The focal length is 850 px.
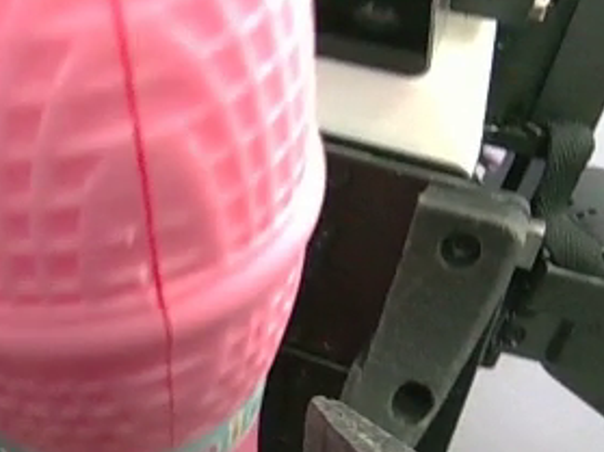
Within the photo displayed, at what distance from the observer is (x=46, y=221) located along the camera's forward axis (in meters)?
0.056

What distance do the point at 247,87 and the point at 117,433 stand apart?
0.036 meters

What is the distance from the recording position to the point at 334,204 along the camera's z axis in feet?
0.649

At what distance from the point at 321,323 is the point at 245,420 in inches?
4.61

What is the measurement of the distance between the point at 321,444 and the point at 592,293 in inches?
6.04

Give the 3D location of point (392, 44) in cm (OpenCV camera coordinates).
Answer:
(1.8, -3.9, 19.4)

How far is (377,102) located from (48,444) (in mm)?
136

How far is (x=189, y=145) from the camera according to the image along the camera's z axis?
0.057 meters

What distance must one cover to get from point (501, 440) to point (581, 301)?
0.431 m

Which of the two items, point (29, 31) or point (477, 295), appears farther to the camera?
point (477, 295)

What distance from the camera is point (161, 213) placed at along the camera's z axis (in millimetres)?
59

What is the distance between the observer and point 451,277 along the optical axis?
18.0 centimetres

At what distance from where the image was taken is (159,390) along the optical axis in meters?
0.071

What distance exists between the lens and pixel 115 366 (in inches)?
2.60

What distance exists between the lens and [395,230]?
197mm

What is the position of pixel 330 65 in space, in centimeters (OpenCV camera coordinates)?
(0.5, -3.6, 20.1)

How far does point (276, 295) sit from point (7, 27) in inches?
1.33

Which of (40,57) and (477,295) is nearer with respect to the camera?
(40,57)

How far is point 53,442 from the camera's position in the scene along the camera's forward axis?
0.258 feet

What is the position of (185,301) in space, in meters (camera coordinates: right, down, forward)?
(-0.009, 0.006, 0.064)
